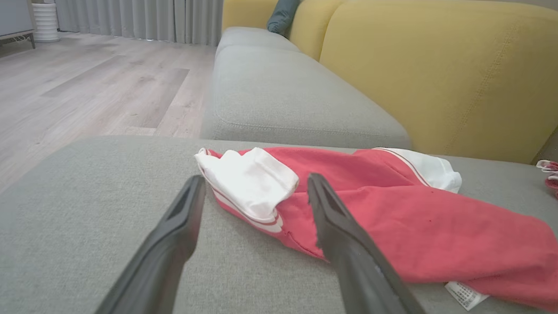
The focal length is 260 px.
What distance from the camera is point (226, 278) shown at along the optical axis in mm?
223

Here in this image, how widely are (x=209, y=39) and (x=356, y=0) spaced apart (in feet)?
8.772

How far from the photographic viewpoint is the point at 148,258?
64mm

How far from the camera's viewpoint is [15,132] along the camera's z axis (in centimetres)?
100.2

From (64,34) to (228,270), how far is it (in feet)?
13.390

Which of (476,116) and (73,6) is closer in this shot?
(476,116)

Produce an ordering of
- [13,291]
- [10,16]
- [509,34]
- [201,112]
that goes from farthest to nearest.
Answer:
[10,16] > [201,112] > [509,34] > [13,291]

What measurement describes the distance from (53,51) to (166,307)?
3.176 metres

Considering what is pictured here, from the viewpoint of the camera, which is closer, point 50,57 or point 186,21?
point 50,57

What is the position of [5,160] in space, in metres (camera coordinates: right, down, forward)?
(-1.022, 0.011, 0.846)

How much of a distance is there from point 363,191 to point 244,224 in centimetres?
13.4

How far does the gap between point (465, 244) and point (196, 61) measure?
275.7 centimetres

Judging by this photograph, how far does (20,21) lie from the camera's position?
1984mm

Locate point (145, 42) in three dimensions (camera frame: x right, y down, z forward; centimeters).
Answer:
(-169.2, -145.6, 314.1)

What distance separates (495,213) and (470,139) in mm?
467

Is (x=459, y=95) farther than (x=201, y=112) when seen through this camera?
No

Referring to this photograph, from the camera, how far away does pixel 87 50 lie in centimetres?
237.4

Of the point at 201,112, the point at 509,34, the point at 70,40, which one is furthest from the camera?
the point at 70,40

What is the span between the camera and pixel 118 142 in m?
0.402

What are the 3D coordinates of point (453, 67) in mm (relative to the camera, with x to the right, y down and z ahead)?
(436, -224, 680)

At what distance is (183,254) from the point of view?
0.252ft

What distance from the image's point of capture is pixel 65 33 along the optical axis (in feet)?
9.967

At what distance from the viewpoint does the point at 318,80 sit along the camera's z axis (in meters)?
0.947
